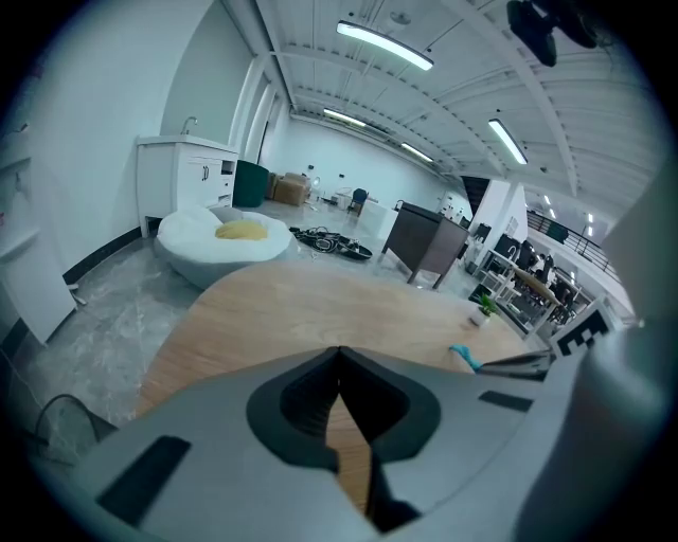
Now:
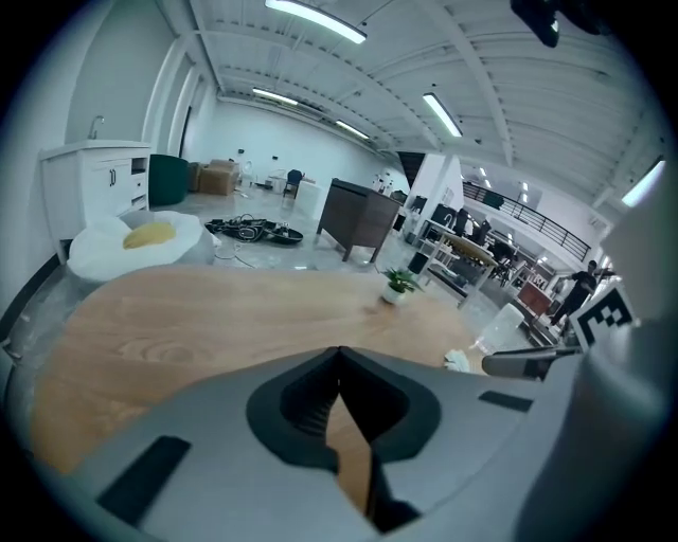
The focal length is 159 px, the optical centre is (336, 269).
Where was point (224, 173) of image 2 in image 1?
[297, 185]
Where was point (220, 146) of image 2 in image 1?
[292, 160]
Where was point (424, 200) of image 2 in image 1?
[487, 229]
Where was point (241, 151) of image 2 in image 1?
[310, 167]
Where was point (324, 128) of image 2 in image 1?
[390, 150]
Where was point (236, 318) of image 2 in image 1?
[385, 316]
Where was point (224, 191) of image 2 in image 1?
[296, 202]
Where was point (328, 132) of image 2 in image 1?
[394, 154]
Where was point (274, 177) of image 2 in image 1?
[340, 194]
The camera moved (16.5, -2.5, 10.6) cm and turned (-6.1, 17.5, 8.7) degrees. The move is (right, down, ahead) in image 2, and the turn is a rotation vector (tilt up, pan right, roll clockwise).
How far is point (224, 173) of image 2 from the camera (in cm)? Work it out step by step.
In image 1: (297, 185)
Lens distortion: too large to triangulate
Estimated depth ≈ 235.6 cm
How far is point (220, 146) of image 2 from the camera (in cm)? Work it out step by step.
In image 1: (292, 160)
Lens distortion: too large to triangulate
Estimated depth ≈ 309.8 cm
